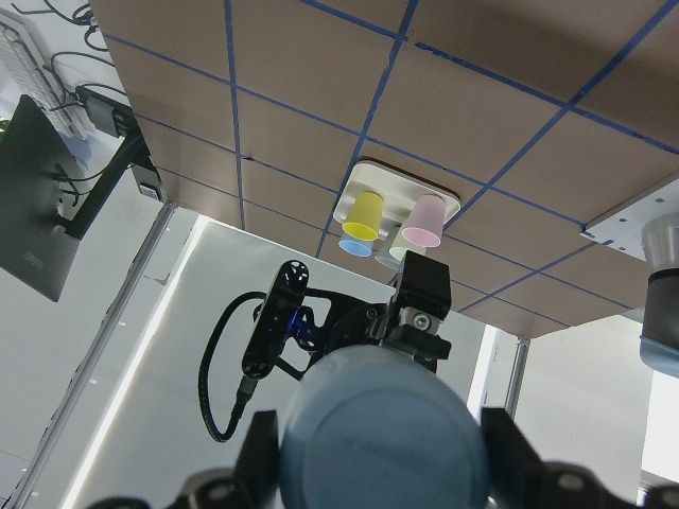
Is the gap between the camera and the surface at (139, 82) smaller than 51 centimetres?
No
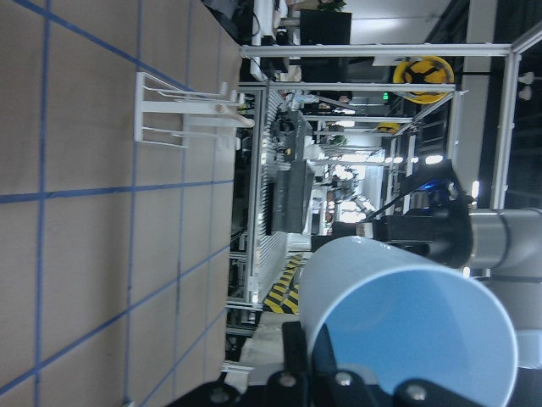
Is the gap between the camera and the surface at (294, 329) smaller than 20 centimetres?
Yes
